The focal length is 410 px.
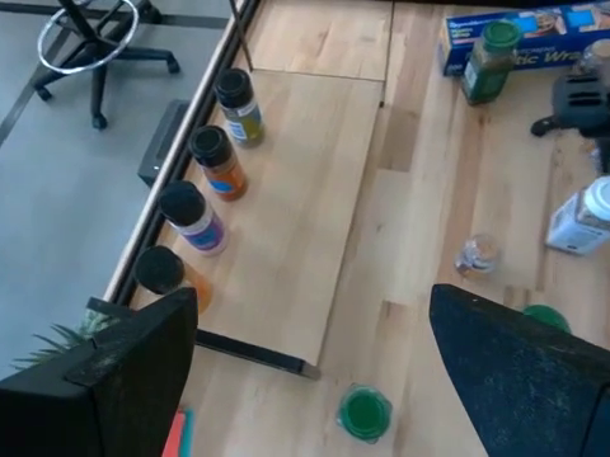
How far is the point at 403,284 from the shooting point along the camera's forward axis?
1.675 ft

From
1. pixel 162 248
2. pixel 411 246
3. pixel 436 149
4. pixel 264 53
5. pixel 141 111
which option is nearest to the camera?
pixel 162 248

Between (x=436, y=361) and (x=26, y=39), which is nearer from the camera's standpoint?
(x=436, y=361)

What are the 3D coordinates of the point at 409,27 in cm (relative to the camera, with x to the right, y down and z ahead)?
(16.8, -32.4, 67.7)

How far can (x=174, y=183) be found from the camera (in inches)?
16.40

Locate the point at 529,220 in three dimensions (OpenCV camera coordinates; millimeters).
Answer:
(275, -10, 528)

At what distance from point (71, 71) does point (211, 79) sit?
1.28 meters

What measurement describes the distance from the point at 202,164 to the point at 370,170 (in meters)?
0.24

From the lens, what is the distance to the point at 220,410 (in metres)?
0.47

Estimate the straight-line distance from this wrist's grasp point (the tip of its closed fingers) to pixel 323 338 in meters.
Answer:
0.36

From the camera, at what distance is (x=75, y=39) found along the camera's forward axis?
6.072 ft

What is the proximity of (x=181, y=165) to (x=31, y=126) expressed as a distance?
1.58 meters

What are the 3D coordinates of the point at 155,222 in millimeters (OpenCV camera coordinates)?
(-211, -8, 567)

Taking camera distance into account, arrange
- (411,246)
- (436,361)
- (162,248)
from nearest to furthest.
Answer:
(162,248), (436,361), (411,246)

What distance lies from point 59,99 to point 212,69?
1506mm

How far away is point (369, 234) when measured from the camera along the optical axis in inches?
21.31

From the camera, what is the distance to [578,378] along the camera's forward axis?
6.3 centimetres

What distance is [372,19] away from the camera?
2.273 ft

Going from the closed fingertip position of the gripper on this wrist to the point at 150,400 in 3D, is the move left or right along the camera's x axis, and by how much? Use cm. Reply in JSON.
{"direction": "left", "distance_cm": 3.0}

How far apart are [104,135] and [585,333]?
1.73 metres

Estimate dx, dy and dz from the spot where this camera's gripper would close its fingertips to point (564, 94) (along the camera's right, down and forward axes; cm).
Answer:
(22.0, -13.4, 25.8)

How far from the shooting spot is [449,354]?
9.9 centimetres

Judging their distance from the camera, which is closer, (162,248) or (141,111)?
(162,248)

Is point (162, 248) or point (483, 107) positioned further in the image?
point (483, 107)

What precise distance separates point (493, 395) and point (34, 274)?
5.625ft

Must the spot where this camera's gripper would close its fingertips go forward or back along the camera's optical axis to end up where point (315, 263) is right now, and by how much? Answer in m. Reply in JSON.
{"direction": "forward", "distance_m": 0.377}

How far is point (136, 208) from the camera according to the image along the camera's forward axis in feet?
4.93
